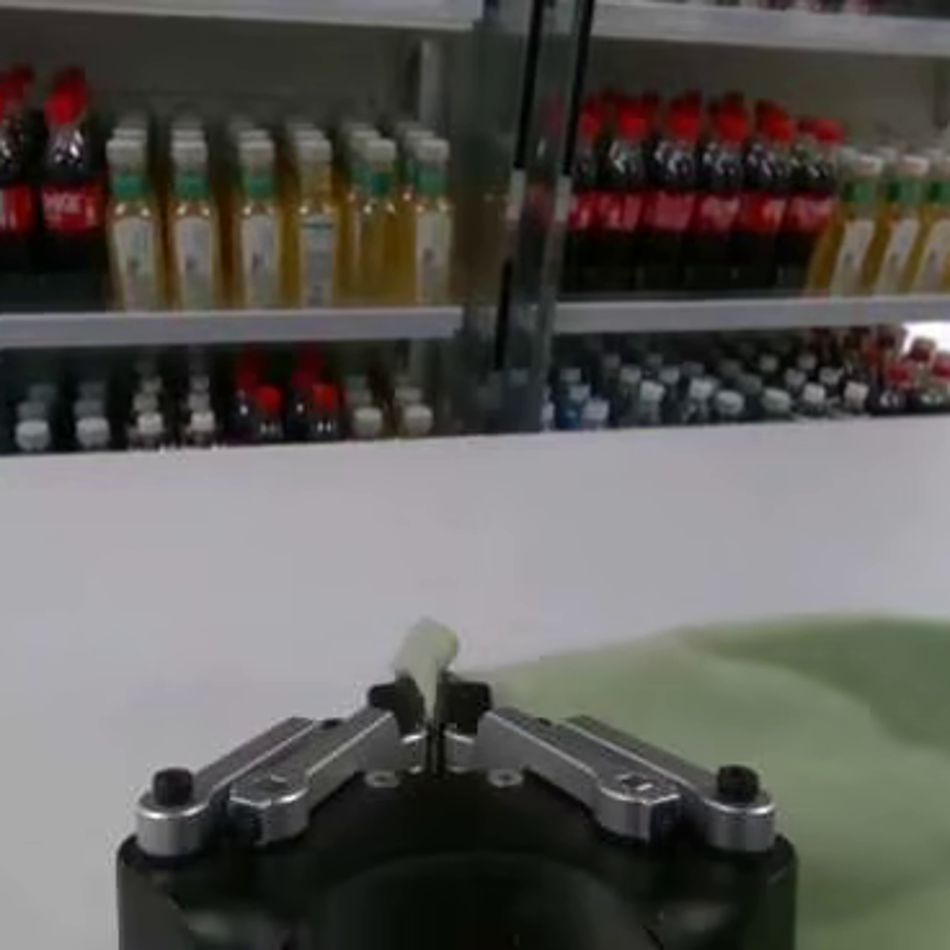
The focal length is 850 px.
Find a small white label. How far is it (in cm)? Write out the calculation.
Position in the image: (194, 228)
Edges: (193, 217), (196, 308)
Size in the image = √((196 − 193)² + (308 − 217)²) = 91 px
True size ≈ 10.5 cm
Depth = focal length × true size / size in the image = 850 × 10.5 / 91 = 98.1 cm
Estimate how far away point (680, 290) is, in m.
1.186
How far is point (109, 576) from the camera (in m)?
0.429
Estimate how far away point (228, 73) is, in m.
1.201
